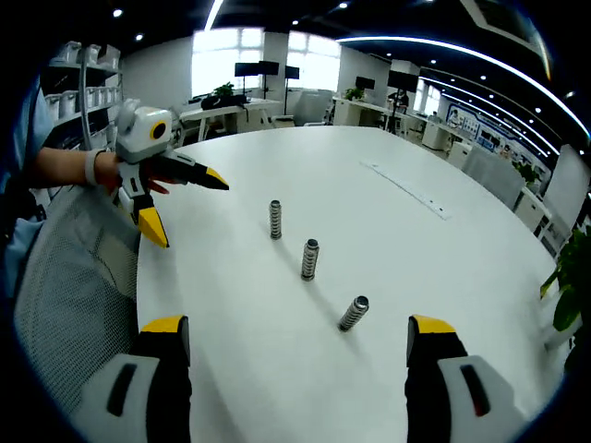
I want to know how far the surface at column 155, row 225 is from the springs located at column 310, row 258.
17.2 cm
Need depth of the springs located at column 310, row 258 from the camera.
21.2 cm
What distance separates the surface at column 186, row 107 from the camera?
218.6 cm
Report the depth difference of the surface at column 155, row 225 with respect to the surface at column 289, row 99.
-384.6 cm
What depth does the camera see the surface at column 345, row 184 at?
42.6 cm
